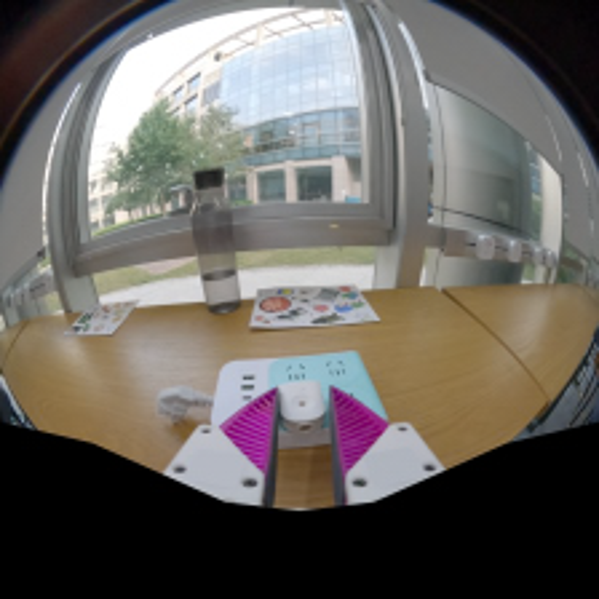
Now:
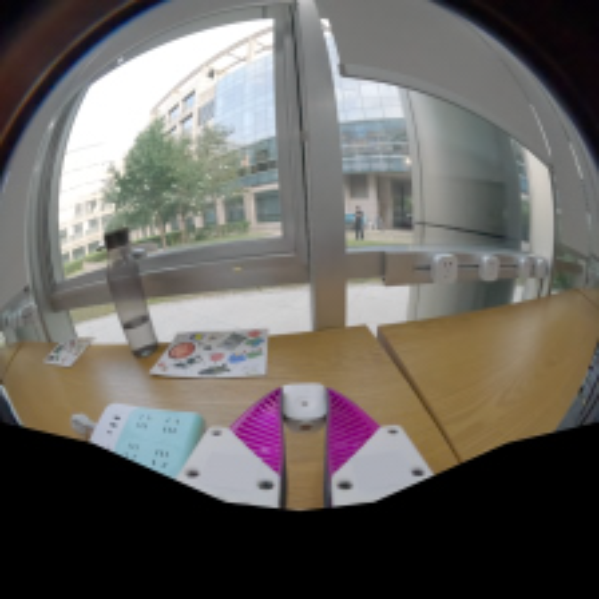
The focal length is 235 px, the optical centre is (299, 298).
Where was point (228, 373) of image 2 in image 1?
[343, 320]
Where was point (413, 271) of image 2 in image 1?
[463, 246]
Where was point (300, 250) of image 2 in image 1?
[384, 215]
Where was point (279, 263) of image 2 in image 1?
[367, 225]
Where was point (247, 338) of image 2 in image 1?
[340, 292]
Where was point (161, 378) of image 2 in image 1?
[267, 331]
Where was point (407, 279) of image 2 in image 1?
[459, 252]
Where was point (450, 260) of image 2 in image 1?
[490, 241]
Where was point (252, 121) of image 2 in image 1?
[341, 97]
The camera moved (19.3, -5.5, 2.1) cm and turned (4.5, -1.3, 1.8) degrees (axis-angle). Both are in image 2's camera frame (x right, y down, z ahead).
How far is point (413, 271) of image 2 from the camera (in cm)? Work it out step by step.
Same point in image 1: (463, 246)
Lens distortion: too large to triangulate
Depth by eye ≈ 49.0 cm
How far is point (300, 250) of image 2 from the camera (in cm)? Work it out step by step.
Same point in image 1: (384, 215)
Lens distortion: too large to triangulate
Depth by eye ≈ 46.2 cm
